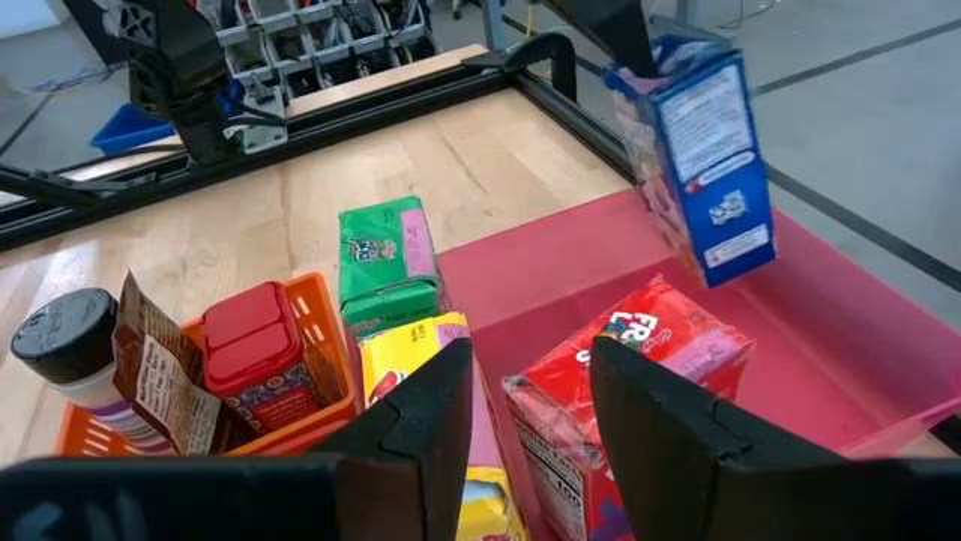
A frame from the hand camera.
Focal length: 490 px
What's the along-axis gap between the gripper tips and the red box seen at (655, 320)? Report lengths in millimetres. 50 millimetres
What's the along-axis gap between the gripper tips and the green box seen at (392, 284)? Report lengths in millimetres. 88 millimetres
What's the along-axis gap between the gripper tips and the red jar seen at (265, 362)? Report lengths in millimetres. 105 millimetres
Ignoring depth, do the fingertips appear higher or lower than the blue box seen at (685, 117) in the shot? lower
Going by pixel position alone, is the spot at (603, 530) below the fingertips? yes
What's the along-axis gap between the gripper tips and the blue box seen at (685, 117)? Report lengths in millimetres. 134 millimetres
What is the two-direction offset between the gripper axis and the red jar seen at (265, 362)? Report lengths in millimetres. 115 millimetres to the left, 65 millimetres down
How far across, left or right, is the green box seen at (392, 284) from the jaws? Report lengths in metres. 0.05 metres to the left
